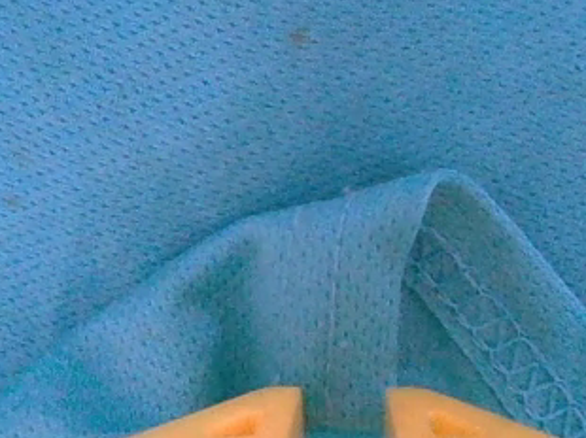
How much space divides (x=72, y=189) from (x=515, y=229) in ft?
0.19

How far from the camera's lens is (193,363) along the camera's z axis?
95mm

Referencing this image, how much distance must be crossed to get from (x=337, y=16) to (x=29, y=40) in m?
0.04

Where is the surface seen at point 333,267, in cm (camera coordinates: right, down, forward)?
(0.5, 0.6, 8.9)

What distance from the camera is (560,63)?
0.09m

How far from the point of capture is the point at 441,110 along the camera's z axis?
94 millimetres

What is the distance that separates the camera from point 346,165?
97 mm

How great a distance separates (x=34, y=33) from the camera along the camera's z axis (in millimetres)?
97

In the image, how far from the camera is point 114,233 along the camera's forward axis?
0.336 feet

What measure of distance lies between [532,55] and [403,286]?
0.03 meters

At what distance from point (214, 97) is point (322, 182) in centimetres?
1.8

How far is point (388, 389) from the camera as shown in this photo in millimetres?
90

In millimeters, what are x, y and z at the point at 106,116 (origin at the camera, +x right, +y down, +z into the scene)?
(-25, -14, 99)

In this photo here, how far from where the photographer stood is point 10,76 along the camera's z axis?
99 millimetres

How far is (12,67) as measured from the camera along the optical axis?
0.10m

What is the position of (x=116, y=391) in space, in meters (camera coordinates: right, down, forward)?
(-0.022, 0.022, 0.096)

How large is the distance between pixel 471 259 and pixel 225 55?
41 mm

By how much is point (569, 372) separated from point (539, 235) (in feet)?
0.06
